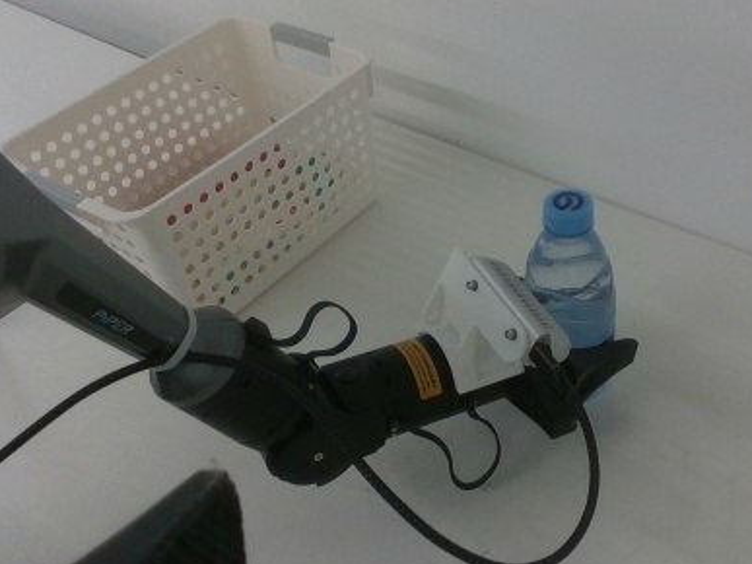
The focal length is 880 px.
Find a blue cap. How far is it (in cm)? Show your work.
Location: (568, 205)
Edge pixels: (543, 212), (593, 212)
Span in pixels = 593 - 543 = 50 px
True span ≈ 3.0 cm
Depth = focal length * true span / span in pixels = 880 * 3.0 / 50 = 52.8 cm
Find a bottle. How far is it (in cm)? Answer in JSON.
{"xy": [568, 277], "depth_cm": 55.2}
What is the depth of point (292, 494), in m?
0.59
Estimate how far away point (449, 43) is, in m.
0.83
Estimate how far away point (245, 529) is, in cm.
57.7
